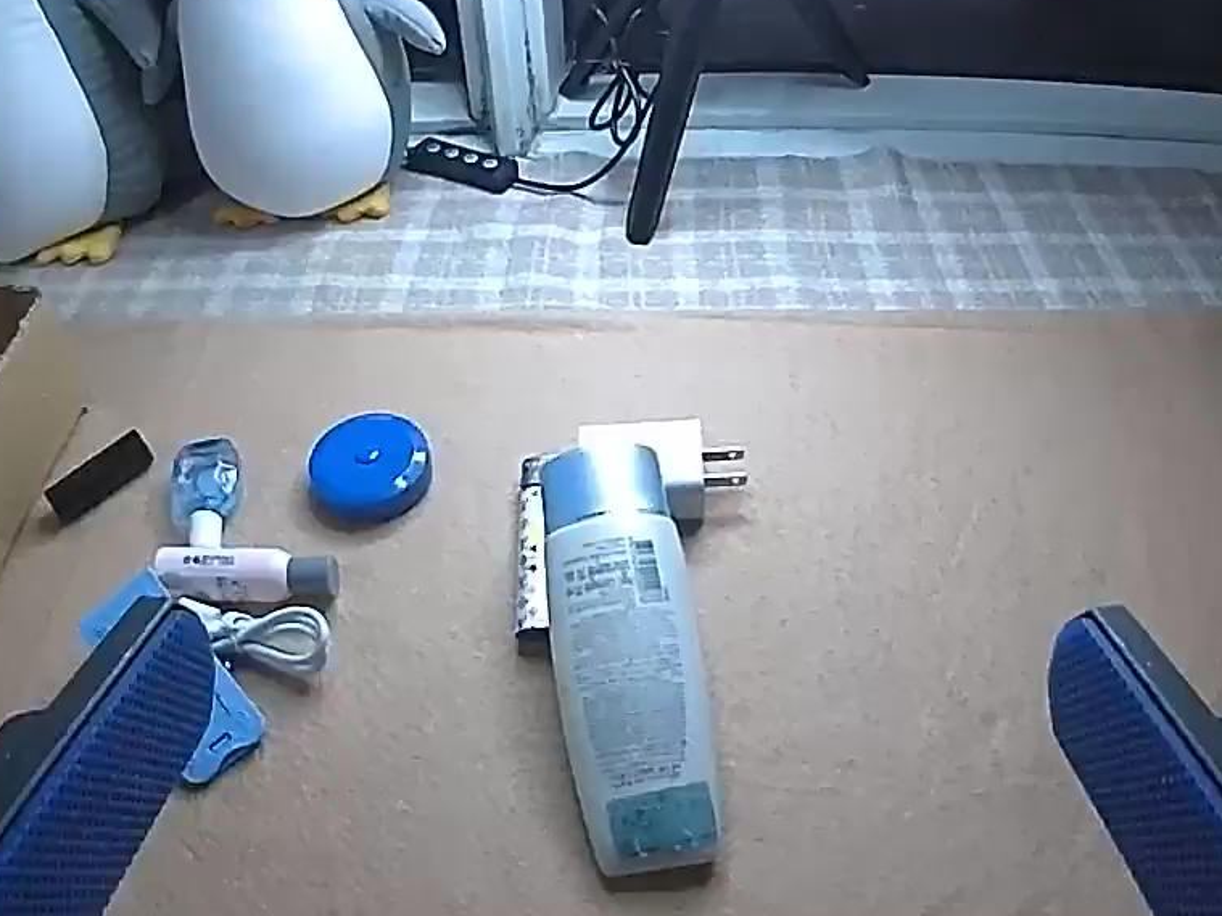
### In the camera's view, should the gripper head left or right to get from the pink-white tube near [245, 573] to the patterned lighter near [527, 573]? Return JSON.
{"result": "right"}

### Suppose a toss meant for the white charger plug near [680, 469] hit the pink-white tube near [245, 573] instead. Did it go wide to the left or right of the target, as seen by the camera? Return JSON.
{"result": "left"}

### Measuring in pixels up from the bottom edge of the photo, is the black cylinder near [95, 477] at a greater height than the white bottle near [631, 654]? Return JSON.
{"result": "yes"}

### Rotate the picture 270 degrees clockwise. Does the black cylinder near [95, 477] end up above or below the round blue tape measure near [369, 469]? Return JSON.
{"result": "below"}

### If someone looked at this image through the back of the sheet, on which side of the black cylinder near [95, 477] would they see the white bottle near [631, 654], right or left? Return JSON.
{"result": "left"}

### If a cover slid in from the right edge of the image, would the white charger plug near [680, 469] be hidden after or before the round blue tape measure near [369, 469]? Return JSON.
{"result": "before"}

